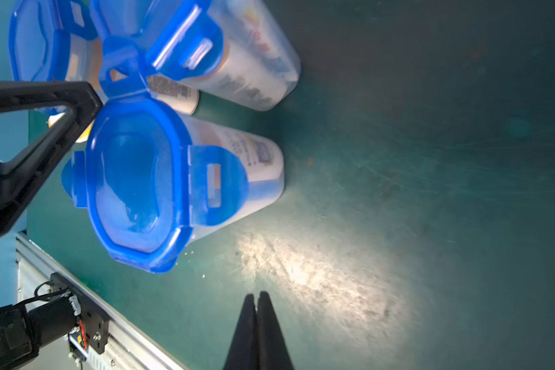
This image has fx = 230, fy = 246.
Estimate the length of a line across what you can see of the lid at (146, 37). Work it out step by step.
Actual size ≈ 6.1 cm
Edge pixels: (103, 43), (220, 29)
Size in pixels = √((220 − 103)² + (43 − 29)²) = 118 px
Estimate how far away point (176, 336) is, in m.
0.318
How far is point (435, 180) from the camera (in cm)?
17.5
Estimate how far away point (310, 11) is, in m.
0.213
